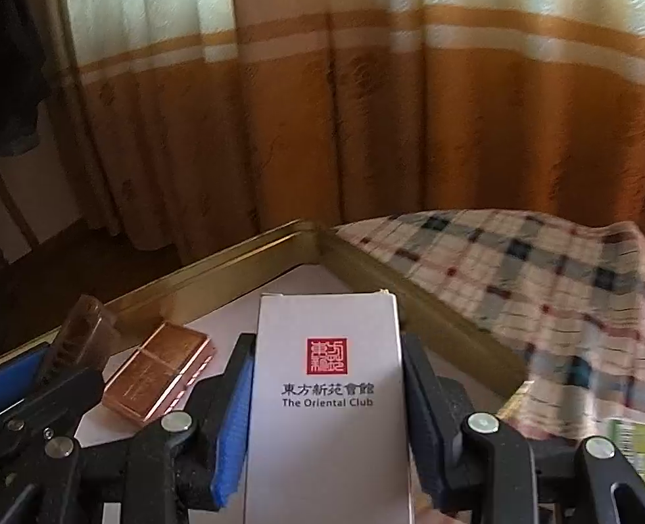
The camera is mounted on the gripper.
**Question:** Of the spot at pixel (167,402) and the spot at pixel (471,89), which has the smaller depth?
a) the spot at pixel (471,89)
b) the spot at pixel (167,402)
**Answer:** b

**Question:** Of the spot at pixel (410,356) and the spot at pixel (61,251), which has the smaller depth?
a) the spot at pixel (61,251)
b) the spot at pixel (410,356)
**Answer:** b

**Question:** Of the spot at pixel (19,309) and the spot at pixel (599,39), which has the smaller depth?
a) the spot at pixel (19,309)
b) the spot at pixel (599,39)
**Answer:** b

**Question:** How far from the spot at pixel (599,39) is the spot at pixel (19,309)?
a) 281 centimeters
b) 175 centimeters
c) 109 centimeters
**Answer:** b

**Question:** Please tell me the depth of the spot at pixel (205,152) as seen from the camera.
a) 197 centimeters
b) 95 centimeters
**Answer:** b

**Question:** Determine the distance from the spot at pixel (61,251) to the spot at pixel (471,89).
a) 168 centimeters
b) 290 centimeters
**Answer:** a

